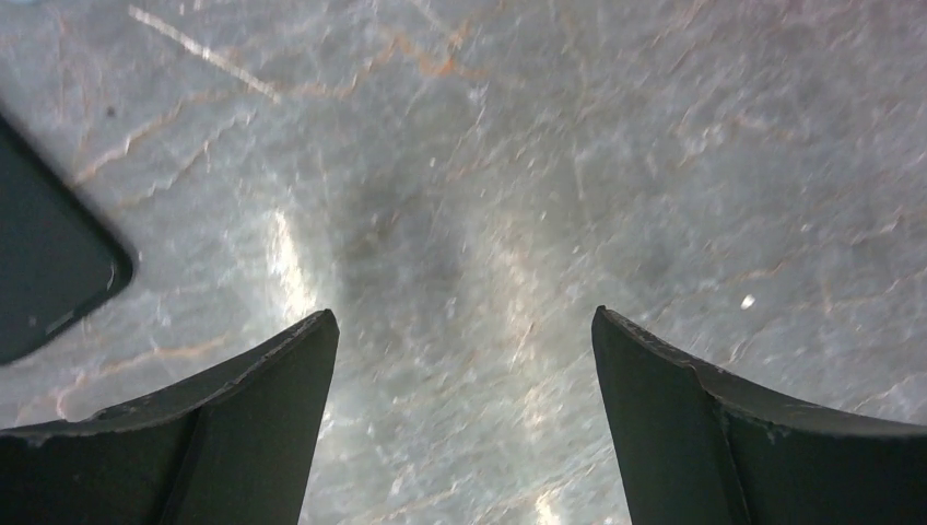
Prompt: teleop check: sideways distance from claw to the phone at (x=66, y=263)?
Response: left 17.2 cm

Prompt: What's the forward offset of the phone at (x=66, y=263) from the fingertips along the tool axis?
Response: 4.8 cm

